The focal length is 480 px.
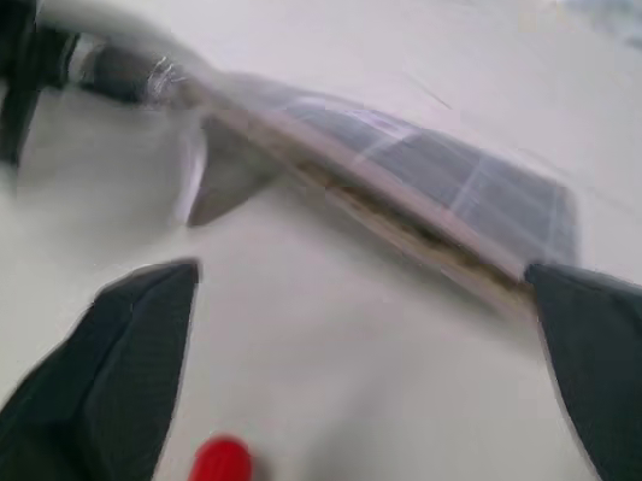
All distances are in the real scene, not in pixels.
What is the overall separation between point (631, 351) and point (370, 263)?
0.130 metres

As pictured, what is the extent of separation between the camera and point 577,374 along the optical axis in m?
0.080

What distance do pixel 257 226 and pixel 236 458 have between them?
0.107m

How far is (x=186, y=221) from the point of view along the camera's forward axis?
0.202 meters

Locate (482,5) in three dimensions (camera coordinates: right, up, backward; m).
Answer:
(0.179, 0.260, -0.527)

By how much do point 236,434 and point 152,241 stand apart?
0.291 feet

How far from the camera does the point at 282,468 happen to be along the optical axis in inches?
5.32

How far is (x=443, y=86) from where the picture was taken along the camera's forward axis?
36.1 cm

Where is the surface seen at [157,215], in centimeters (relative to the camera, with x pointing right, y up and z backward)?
(-6.9, 1.1, -20.1)

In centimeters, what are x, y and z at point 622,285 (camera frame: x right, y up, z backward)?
(5.0, -0.7, -7.9)

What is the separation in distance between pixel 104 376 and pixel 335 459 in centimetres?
9.8

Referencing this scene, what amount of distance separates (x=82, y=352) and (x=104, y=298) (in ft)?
0.043

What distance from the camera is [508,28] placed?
1.589 feet

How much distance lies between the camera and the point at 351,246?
20.2cm

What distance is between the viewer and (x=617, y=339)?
0.231 ft

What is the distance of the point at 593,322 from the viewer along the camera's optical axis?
7.7 centimetres

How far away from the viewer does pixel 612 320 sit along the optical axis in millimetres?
72
